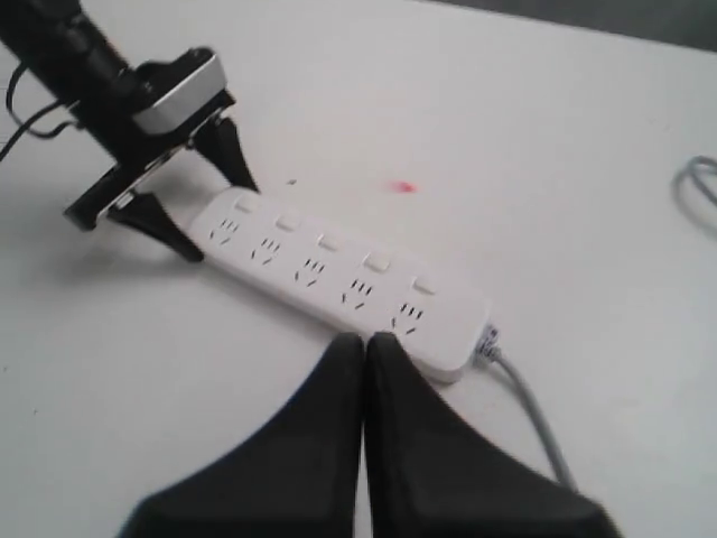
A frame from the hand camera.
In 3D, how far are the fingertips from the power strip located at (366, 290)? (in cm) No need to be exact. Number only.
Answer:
28
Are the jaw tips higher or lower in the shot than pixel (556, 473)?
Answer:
higher
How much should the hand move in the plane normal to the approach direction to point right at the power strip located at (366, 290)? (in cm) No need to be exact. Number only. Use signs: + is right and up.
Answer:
1, -10
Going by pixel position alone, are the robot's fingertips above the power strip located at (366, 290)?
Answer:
no
